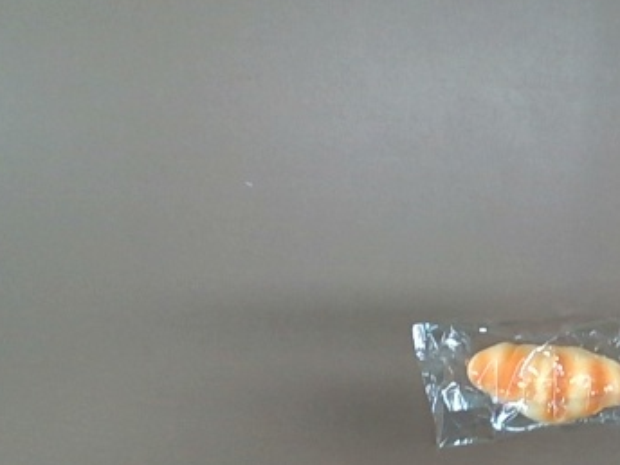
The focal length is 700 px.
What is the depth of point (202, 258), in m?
0.590
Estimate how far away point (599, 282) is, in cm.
57.2
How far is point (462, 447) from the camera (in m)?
0.597
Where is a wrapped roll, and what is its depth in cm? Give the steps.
Position in the image: (547, 379)
Edge pixels: (549, 424), (552, 345)
Apparent span = sqrt((552 - 549)**2 + (424 - 345)**2) = 79 px
Actual span ~ 6.3 cm
Distance = focal length * actual span / apparent span = 700 * 6.3 / 79 = 55.8 cm
